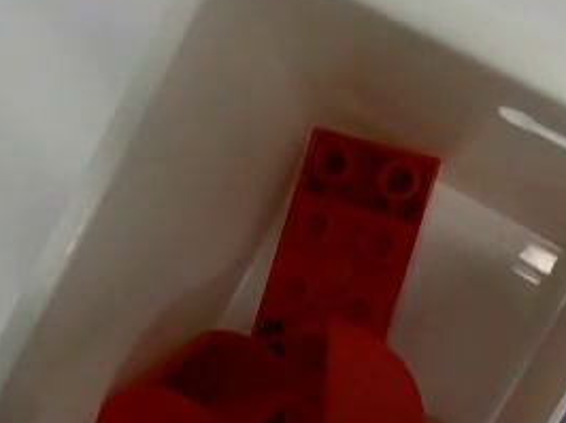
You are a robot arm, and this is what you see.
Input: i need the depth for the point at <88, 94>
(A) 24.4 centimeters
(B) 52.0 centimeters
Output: A
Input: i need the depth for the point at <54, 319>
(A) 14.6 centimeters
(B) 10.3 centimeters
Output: A
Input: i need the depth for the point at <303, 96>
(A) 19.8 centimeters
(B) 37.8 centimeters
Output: A
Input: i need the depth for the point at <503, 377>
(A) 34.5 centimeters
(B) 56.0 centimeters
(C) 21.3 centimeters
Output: C
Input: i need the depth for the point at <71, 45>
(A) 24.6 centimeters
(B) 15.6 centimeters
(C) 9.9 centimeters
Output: A
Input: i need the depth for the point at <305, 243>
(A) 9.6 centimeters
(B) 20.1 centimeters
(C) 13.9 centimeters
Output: B
